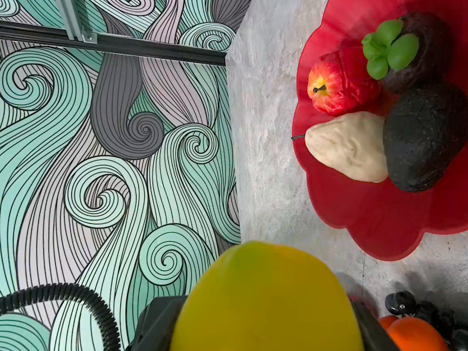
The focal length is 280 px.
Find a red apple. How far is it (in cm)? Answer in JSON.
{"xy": [342, 86], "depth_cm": 26.4}
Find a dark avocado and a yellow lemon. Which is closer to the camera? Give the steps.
Dark avocado: pixel (429, 120), depth ≈ 19.4 cm
Yellow lemon: pixel (266, 344), depth ≈ 6.6 cm
Compare the depths: 6.6 < 19.4
Closer: yellow lemon
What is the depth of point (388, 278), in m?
0.295
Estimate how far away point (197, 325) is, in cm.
7.0
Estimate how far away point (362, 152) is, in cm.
25.1
